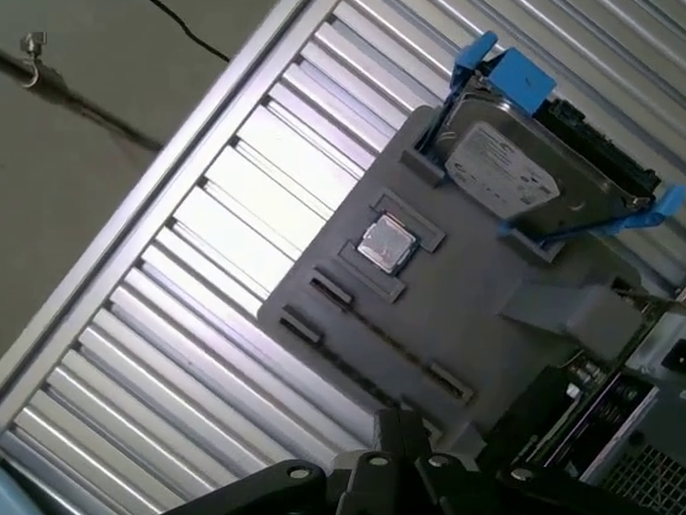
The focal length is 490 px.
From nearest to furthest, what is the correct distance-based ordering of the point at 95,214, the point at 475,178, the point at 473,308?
the point at 475,178, the point at 473,308, the point at 95,214

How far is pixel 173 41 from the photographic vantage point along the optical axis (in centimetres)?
116.9

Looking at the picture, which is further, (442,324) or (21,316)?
(21,316)

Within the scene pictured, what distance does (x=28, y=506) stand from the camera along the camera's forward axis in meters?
0.348

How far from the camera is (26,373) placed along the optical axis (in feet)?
1.232

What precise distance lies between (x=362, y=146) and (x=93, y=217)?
0.998 m

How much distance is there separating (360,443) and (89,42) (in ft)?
3.930

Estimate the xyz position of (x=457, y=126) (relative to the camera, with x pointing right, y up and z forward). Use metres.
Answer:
(0.063, 0.072, 0.268)

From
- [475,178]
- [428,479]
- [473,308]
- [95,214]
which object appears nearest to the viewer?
[428,479]

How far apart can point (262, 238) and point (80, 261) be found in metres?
0.136

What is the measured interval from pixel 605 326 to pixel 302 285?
0.206 meters

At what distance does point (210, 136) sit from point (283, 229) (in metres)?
0.089

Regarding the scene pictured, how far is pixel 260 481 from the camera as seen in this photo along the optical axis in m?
0.100

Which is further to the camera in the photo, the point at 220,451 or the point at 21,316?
the point at 21,316

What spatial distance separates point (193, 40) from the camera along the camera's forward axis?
1.166 meters

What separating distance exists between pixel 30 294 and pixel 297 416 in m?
1.071

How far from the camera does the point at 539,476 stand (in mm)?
101

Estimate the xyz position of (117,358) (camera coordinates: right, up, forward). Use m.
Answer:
(-0.172, -0.078, 0.376)

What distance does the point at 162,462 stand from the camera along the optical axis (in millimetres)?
373

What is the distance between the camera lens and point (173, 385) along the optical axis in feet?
1.228

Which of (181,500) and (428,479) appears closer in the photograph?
(428,479)

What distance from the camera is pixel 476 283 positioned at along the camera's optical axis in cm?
35.9

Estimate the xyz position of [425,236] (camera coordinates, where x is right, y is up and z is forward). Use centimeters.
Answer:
(6.0, 1.5, 35.4)
